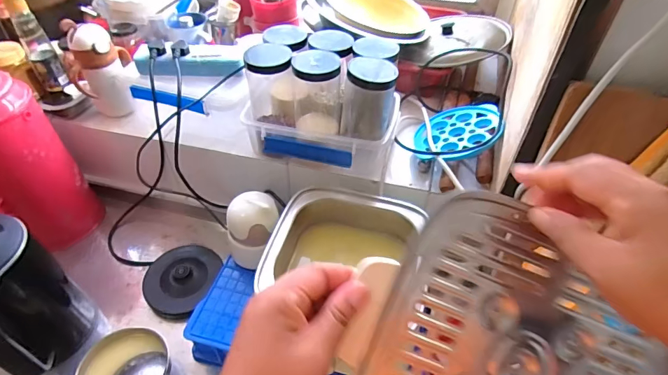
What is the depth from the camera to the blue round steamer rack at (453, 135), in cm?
67.9
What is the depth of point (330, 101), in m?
0.583
